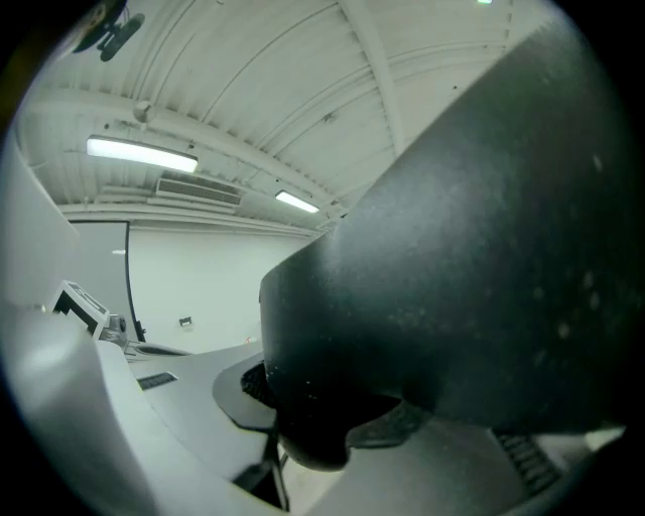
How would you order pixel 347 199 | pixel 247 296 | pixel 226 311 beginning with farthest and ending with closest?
1. pixel 347 199
2. pixel 247 296
3. pixel 226 311

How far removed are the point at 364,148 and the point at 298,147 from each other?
43.10 inches

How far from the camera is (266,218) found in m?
3.457

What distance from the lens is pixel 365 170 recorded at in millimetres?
2767

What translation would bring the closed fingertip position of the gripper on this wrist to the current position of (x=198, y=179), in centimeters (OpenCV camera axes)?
(-180.1, -119.0, 152.2)

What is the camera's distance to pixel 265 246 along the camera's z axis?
3.444 meters

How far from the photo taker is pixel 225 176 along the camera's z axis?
182.8 centimetres

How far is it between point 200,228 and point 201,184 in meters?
0.788

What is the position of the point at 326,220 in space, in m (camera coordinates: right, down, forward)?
(0.005, -1.134, 4.230)

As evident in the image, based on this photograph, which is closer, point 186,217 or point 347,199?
point 186,217

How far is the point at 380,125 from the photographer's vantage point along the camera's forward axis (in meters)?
1.694

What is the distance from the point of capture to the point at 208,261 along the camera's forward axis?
89.01 inches

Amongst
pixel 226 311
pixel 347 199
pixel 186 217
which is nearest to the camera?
pixel 186 217

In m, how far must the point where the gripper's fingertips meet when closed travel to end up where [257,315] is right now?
3.167

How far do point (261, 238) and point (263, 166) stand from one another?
6.315 ft

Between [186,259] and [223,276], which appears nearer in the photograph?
[186,259]

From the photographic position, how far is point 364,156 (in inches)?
91.99

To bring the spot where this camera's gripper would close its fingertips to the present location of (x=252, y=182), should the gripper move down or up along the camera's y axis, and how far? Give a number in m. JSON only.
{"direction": "up", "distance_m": 1.311}

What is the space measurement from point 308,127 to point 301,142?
24.9 cm

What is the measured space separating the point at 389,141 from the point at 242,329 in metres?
4.149

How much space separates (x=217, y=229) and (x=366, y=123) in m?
2.993

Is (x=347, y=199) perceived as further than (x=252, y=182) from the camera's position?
Yes

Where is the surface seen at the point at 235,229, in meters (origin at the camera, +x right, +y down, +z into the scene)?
(-1.818, -0.620, 2.763)

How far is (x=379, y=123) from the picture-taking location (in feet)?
5.428

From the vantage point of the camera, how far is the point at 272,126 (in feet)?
4.463

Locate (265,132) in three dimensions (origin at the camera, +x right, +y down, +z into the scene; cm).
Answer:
(-70.8, -150.1, 140.9)

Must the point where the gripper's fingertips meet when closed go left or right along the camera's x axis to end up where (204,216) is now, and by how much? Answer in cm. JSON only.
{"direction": "left", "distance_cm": 188.9}
